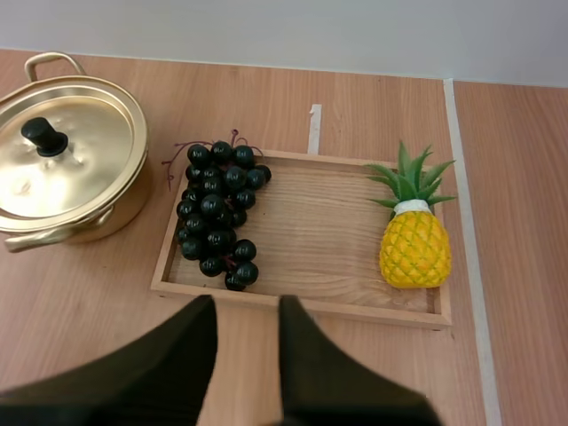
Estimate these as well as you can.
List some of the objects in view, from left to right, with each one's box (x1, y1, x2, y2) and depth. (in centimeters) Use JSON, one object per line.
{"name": "gold metal pot", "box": [0, 52, 151, 253], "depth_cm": 29.8}
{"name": "wooden tray", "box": [151, 152, 451, 329], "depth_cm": 34.3}
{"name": "black grape bunch", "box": [177, 130, 272, 291], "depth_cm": 31.5}
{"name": "yellow toy pineapple", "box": [368, 142, 455, 288], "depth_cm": 27.2}

